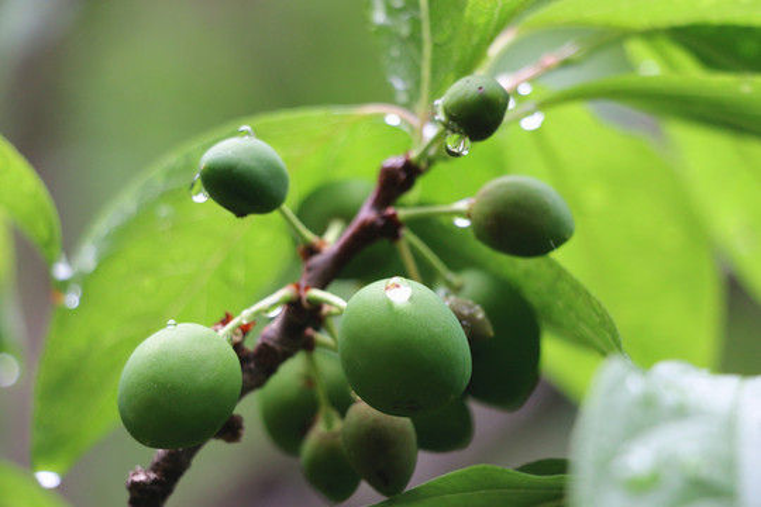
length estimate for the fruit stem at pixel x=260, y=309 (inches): 0.4
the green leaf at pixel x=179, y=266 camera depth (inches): 7.3
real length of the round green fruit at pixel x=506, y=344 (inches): 0.6
